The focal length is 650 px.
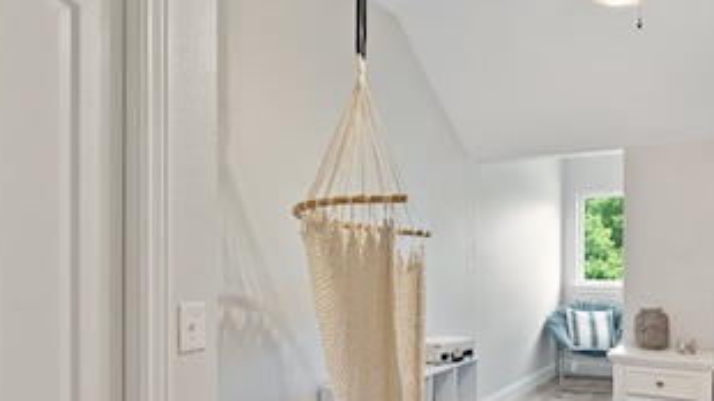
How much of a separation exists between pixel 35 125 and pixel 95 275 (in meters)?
0.31

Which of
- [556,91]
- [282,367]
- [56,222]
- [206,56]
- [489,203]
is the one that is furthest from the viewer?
[489,203]

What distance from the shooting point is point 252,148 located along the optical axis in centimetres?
282

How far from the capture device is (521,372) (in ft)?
17.1

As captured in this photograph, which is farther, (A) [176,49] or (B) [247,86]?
(B) [247,86]

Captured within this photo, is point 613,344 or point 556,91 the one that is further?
point 613,344

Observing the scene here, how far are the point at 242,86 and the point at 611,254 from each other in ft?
14.7

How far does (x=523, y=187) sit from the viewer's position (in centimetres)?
538

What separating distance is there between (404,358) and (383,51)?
1874mm

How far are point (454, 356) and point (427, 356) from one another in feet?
0.59

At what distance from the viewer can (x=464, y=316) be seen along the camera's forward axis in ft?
14.4

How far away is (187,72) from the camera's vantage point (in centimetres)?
153

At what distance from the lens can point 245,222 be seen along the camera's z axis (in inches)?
109

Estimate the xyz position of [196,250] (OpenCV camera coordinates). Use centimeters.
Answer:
(-35, 11, 152)

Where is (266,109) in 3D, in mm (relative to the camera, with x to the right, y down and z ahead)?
(-377, -387, 2892)

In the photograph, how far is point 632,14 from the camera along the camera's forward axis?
3.23 metres

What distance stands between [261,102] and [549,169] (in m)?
3.65

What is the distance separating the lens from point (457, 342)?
3550mm

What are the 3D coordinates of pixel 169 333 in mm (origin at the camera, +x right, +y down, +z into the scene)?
(-393, 285, 1434)

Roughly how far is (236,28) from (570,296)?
14.7ft

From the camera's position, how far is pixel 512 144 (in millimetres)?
4360

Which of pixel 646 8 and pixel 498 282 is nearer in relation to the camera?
pixel 646 8

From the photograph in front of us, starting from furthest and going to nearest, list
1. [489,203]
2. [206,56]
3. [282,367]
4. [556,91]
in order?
[489,203]
[556,91]
[282,367]
[206,56]
